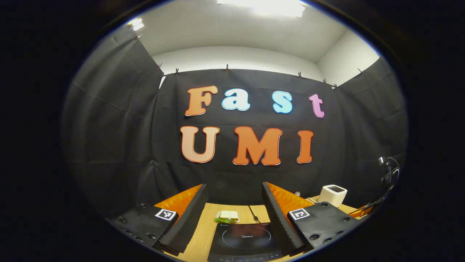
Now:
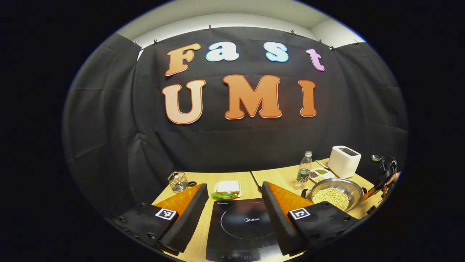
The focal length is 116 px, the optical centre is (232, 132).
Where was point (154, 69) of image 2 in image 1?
[174, 103]
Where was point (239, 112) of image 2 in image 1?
[245, 159]
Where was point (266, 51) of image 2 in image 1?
[274, 102]
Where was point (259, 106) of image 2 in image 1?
[262, 155]
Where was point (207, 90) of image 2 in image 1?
[220, 137]
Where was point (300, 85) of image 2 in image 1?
[300, 135]
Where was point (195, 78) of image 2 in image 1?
[210, 124]
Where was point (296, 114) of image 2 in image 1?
[293, 161]
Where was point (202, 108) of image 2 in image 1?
[214, 152]
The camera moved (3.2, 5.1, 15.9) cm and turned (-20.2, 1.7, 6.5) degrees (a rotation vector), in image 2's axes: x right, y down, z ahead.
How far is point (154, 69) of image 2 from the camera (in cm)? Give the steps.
In image 1: (174, 103)
Lens distortion: too large to triangulate
Depth ≈ 71.1 cm
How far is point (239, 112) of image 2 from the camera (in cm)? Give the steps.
In image 1: (245, 159)
Lens distortion: too large to triangulate
Depth ≈ 74.2 cm
